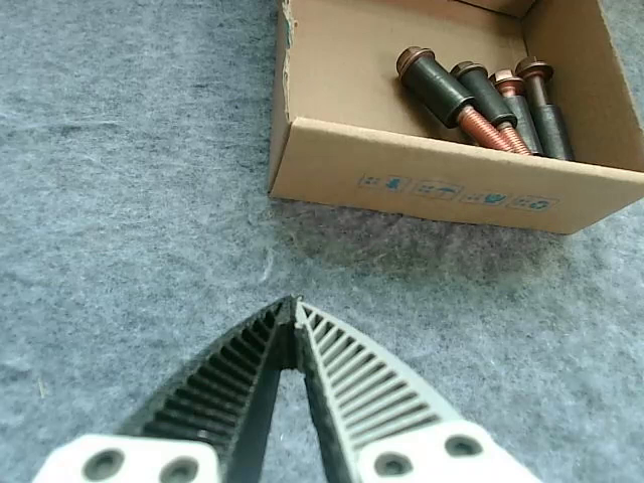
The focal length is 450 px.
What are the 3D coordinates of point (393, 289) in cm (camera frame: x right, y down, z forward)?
(3.0, 2.0, 18.7)

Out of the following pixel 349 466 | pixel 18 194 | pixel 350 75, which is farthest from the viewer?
pixel 350 75

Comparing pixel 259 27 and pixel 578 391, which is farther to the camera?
pixel 259 27

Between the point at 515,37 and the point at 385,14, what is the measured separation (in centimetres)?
7.9

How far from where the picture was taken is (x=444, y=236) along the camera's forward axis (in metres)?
0.20

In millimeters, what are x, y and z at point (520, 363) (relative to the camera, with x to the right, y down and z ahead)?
(81, 50, 186)

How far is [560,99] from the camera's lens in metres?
0.24

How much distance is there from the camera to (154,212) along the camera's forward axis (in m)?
0.18

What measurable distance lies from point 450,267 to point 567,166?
6.0 cm

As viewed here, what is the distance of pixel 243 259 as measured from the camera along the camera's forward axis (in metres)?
0.18

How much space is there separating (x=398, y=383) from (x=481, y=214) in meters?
0.12

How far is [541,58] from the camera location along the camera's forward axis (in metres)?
0.26

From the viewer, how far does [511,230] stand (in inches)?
8.31

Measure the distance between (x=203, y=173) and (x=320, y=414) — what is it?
123 mm

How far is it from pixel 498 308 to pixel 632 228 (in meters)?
0.09

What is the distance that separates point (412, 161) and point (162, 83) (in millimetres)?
117

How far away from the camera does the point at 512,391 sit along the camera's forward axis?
0.18 m

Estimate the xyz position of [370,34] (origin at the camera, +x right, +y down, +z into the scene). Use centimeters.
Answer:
(2.5, -10.6, 23.5)

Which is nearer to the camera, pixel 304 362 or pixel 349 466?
pixel 349 466

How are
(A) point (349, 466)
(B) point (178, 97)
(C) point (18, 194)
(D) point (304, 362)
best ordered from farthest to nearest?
(B) point (178, 97) > (C) point (18, 194) > (D) point (304, 362) > (A) point (349, 466)

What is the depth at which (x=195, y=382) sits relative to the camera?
9.5cm

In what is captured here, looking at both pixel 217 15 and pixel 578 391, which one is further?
pixel 217 15

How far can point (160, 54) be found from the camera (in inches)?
8.15
